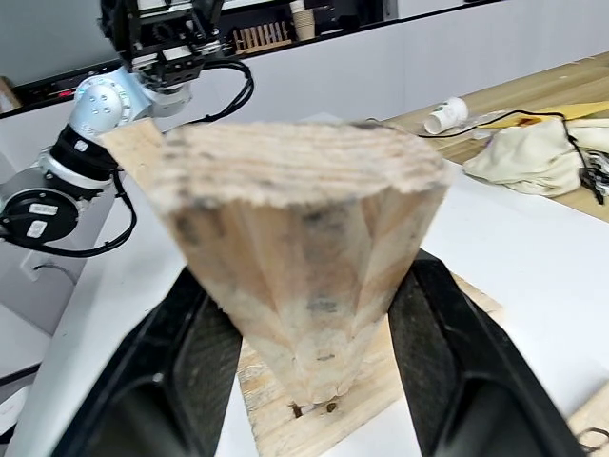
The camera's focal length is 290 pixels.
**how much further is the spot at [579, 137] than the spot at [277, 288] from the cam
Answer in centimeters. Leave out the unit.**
33.9

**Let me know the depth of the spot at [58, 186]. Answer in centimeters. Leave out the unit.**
31.9

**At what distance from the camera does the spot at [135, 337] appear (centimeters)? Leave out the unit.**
5.7

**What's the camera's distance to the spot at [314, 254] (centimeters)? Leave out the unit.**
5.6

